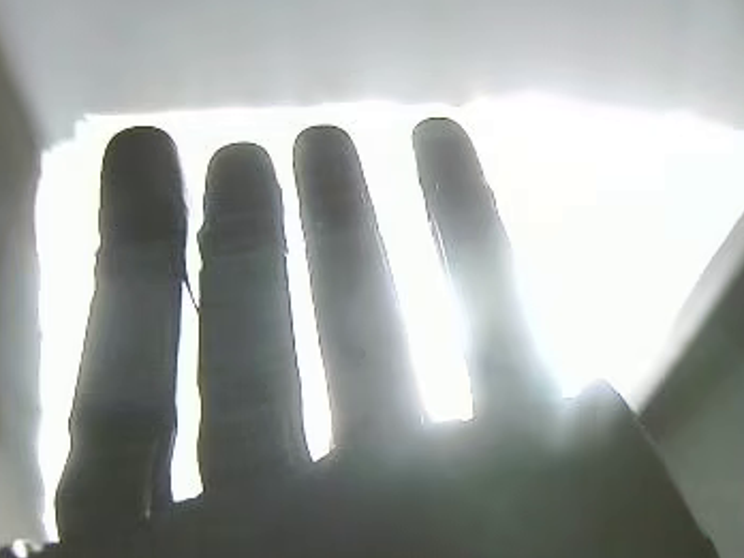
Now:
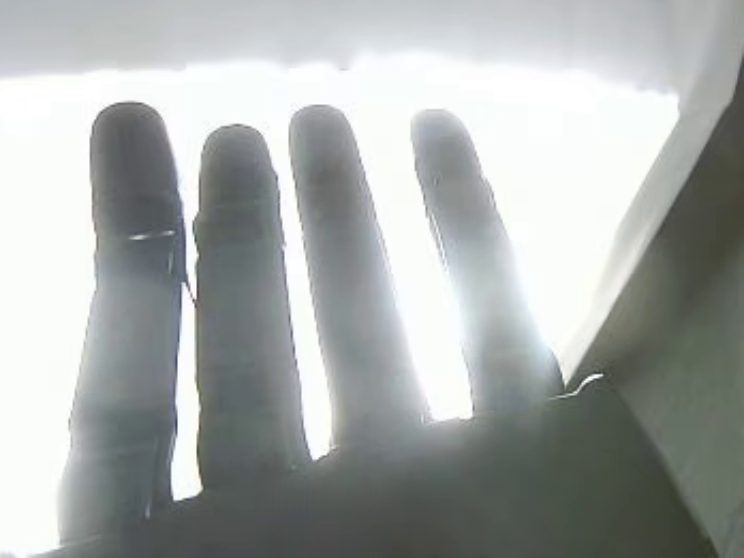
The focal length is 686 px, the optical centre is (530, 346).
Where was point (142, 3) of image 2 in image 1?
[266, 38]
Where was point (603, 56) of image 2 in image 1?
[707, 100]
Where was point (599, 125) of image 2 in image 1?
[695, 167]
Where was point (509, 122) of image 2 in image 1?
[609, 164]
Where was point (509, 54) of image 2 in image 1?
[616, 96]
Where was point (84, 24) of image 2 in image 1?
[209, 58]
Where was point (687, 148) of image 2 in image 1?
out of view
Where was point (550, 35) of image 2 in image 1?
[657, 78]
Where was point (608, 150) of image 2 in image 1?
[700, 193]
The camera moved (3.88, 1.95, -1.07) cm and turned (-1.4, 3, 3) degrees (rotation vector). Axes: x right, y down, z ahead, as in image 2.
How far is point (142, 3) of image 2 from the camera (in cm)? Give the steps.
In image 1: (266, 38)
Lens distortion: too large to triangulate
Depth ~ 32.6 cm
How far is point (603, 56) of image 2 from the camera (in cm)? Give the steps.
In image 1: (707, 100)
Lens distortion: small
Without the rotation = (707, 100) rotated by (1.4, -3, -3) degrees = (657, 76)
Disparity in x = 657 - 603 = 54 px
Pixels from centre = 657 - 530 = 127 px
Depth = (focal length * move right - pixels from centre * move ahead) / disparity = (686 * 3.88 - 127 * (-1.07)) / 54 = (2661.68 - (-135.89)) / 54 = 2797.57 / 54 = 51.8 cm
